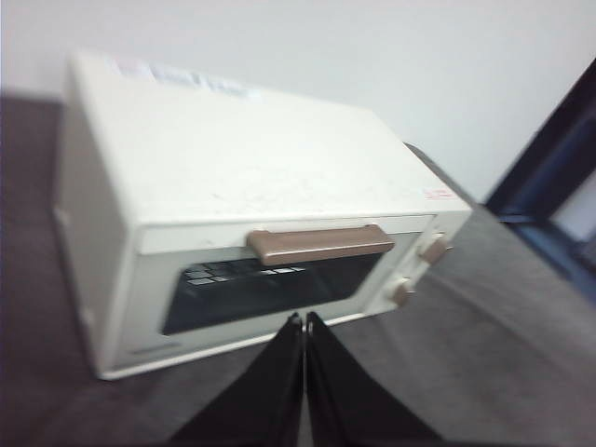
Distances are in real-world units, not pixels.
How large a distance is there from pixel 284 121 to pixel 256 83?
1.304 feet

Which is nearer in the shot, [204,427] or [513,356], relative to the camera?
[204,427]

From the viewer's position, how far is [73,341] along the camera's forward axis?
39.0 cm

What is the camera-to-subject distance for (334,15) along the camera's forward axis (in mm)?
771

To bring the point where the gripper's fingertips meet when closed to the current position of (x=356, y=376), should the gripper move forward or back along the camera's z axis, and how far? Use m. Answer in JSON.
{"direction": "back", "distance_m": 0.039}

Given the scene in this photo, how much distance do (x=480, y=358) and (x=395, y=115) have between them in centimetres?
67.1

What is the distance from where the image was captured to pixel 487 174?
5.270 ft

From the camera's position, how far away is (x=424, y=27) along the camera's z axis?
908 millimetres

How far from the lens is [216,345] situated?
16.10 inches

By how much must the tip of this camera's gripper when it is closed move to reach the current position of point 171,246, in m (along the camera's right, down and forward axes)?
(-0.088, -0.015, 0.154)

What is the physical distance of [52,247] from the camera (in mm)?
456

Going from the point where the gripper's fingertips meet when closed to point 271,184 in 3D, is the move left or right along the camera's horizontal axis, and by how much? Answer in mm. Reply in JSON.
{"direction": "left", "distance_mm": 28}

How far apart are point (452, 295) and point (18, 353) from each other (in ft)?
1.96

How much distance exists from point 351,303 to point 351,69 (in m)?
0.57

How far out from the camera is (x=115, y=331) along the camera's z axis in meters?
0.31

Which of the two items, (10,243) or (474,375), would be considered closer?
(10,243)

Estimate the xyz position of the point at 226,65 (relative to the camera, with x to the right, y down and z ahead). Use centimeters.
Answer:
(-13.6, -27.6, 73.7)

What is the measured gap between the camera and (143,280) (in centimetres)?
29.0

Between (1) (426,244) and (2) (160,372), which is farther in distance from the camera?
(1) (426,244)

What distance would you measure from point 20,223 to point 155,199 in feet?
0.95

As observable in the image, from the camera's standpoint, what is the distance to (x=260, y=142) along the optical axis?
1.246ft

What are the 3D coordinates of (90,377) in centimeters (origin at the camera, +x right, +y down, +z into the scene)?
(-18.7, 13.4, 37.1)

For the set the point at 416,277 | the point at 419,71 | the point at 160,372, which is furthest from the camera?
the point at 419,71

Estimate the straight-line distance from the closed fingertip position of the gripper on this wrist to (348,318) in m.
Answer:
0.41

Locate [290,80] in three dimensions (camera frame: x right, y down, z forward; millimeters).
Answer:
(-29, -281, 828)

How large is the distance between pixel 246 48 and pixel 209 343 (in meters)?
0.53

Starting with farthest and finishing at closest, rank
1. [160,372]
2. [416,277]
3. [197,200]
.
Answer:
[416,277] → [160,372] → [197,200]
